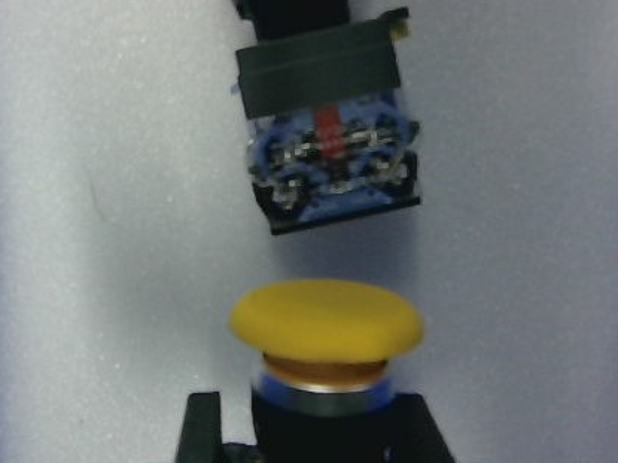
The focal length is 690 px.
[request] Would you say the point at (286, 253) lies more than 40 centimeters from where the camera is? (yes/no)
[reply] no
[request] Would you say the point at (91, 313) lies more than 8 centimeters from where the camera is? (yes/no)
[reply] yes
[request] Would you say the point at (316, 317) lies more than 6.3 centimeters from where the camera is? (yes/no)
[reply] yes
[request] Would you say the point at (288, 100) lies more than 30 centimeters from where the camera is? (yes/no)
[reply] no
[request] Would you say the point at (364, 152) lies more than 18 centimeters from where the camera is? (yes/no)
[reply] no
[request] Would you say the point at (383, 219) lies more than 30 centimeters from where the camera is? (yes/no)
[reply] no
